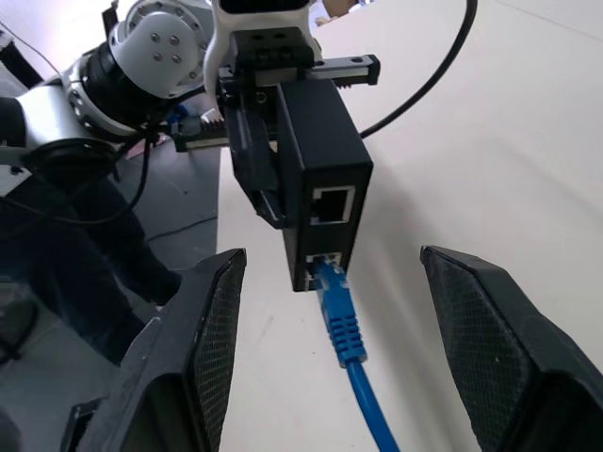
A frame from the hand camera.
If I'm looking through this camera, how far away is the spot at pixel column 499, row 281 (mm)? Use a full sentence.
From where the picture was taken, the spot at pixel column 499, row 281 is about 74 mm away.

Compute the depth difference, the spot at pixel column 101, row 299 minus the spot at pixel column 205, row 276. [mm] Use a full sentence.
Measured from the camera, the spot at pixel column 101, row 299 sits behind the spot at pixel column 205, row 276 by 731 mm.

What's the depth to the spot at pixel column 545, row 205 (mm)? Use a full sentence.
Relative to the camera, the spot at pixel column 545, row 205 sits at a depth of 235 mm.

Please report the distance between the lens and the spot at pixel column 105, row 153. [mm] Use a full sentence.
In camera coordinates, the spot at pixel column 105, row 153 has a depth of 283 mm.

Estimate the distance between the camera and the spot at pixel column 419, row 218. [mm] Use a full sentence.
The spot at pixel column 419, row 218 lies at roughly 265 mm from the camera.

Depth to the spot at pixel column 381, row 354, please. [mm] Use a full sentence.
From the viewpoint of this photo, the spot at pixel column 381, row 354 is 210 mm away.

How far apart are the spot at pixel column 205, row 276 and the spot at pixel column 105, row 153 in real space, point to point (mm)? Use a full sentence.
The real-world distance between the spot at pixel column 205, row 276 and the spot at pixel column 105, row 153 is approximately 249 mm.

